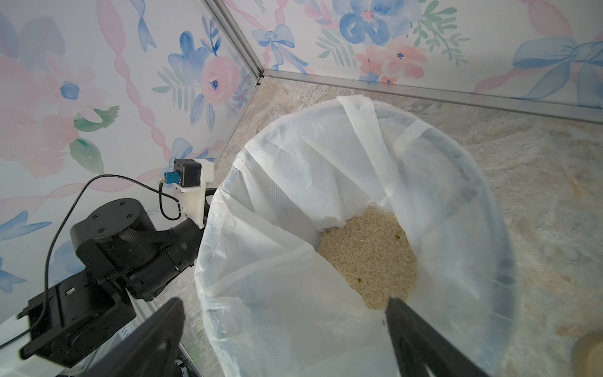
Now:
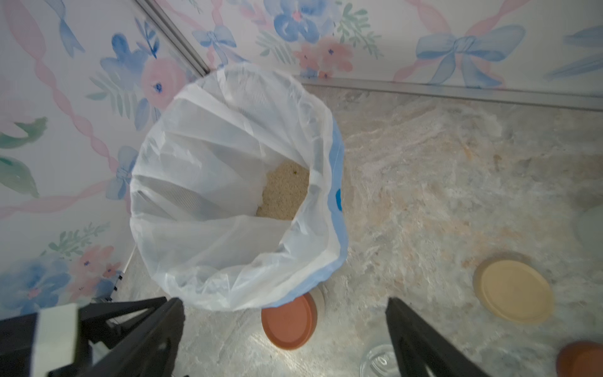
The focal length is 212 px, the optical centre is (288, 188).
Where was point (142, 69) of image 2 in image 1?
[202, 66]
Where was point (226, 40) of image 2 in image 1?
[285, 40]
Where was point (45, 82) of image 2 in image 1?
[121, 74]
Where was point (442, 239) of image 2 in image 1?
[529, 292]
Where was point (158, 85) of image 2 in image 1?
[215, 82]
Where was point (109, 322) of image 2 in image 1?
hidden
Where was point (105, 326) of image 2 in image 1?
hidden
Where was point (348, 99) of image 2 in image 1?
[414, 110]
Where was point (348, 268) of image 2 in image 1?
hidden
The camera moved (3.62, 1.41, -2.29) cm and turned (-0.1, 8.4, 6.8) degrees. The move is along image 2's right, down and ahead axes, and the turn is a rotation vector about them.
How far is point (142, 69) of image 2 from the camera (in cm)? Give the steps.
Same point in image 1: (202, 66)
Lens distortion: small, but non-square pixels can throw off triangulation
Estimated depth ≈ 57.8 cm
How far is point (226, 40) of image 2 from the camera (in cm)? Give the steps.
Same point in image 1: (285, 40)
Lens distortion: small, but non-square pixels can throw off triangulation
Estimated depth ≈ 57.7 cm
